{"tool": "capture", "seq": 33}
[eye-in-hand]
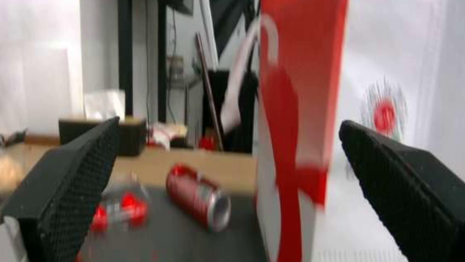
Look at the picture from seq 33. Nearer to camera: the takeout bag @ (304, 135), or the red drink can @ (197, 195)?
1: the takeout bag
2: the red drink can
1
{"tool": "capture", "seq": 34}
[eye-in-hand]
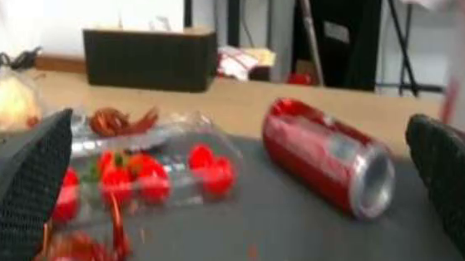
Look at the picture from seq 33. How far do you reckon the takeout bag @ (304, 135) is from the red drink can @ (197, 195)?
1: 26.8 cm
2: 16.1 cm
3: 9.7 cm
1
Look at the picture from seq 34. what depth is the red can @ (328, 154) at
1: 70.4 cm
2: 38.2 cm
2
